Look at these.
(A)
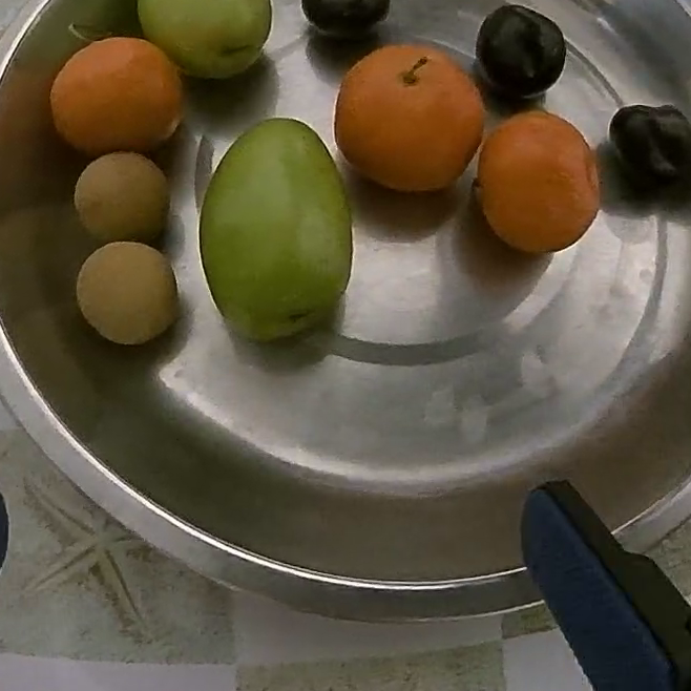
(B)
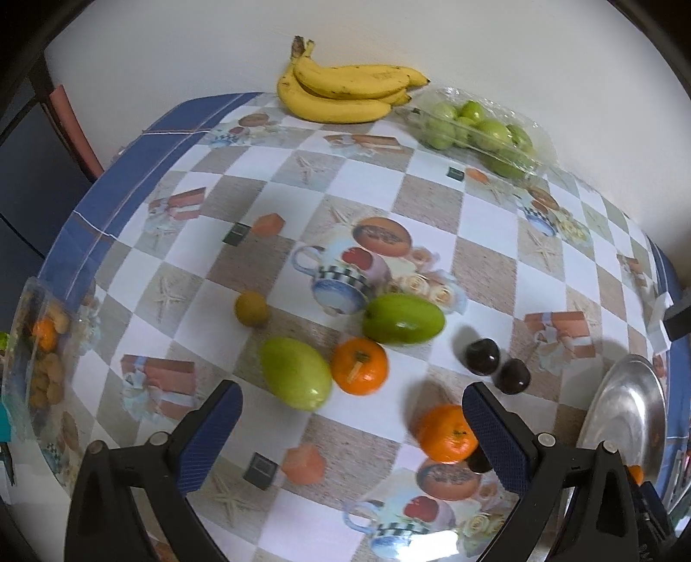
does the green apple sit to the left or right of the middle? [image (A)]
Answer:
left
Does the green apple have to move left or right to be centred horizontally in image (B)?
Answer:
left
